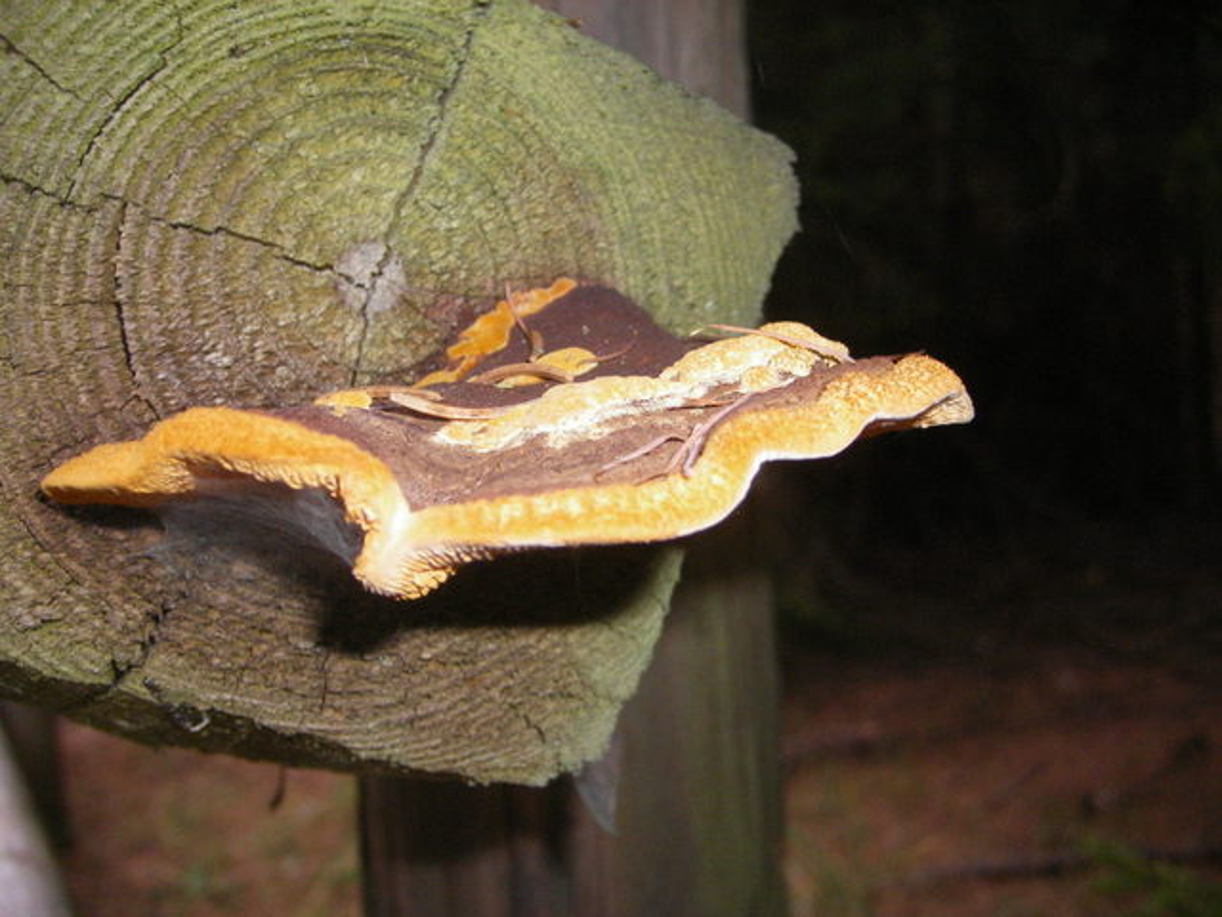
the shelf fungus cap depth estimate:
0.18 m
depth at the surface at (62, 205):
0.20 m
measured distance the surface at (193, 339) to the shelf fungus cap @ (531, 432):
0.06 m
